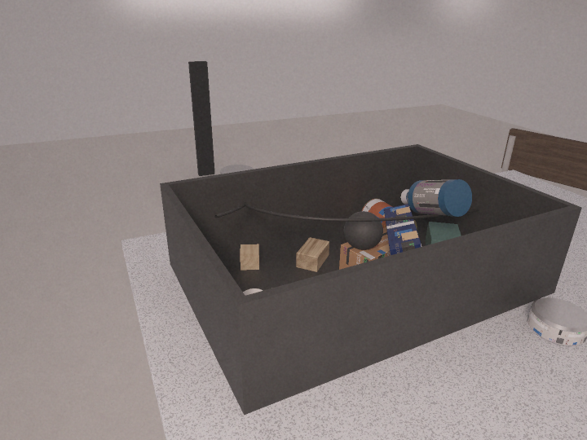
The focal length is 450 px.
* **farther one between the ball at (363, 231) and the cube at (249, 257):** the cube
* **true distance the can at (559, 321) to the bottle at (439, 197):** 26.1 cm
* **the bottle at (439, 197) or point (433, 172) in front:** the bottle at (439, 197)
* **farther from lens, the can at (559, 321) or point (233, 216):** point (233, 216)
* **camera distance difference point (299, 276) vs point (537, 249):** 11.7 cm
